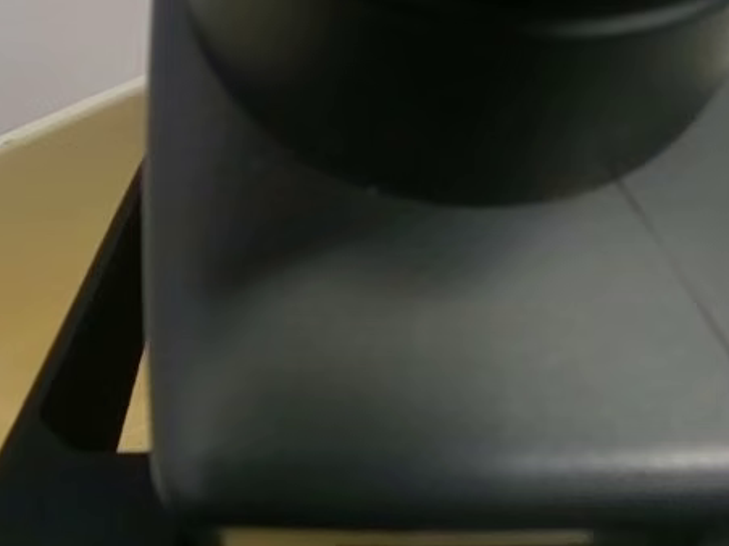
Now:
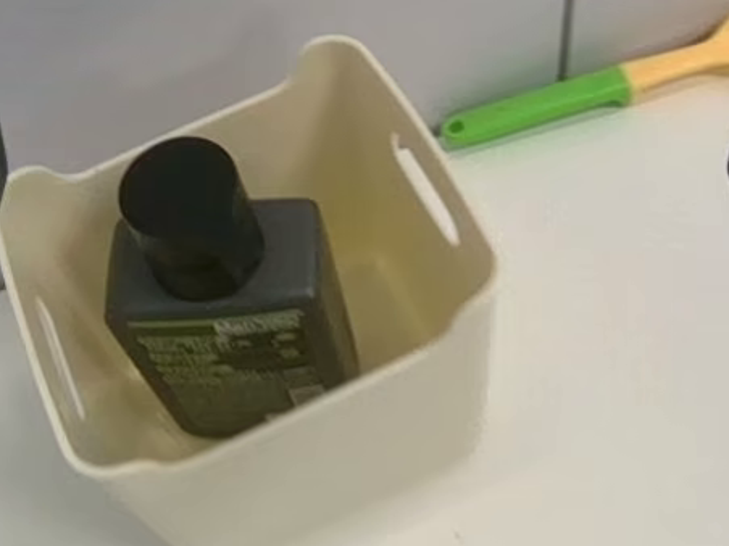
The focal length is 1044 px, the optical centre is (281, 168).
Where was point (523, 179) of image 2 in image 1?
out of view
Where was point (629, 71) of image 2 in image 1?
out of view
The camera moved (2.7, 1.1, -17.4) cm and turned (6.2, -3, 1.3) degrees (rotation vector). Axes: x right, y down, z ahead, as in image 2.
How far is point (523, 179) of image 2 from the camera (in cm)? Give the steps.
Same point in image 1: out of view, so can't triangulate
Depth ≈ 41.7 cm
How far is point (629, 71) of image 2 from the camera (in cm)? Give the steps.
Same point in image 1: out of view, so can't triangulate
Depth ≈ 42.1 cm
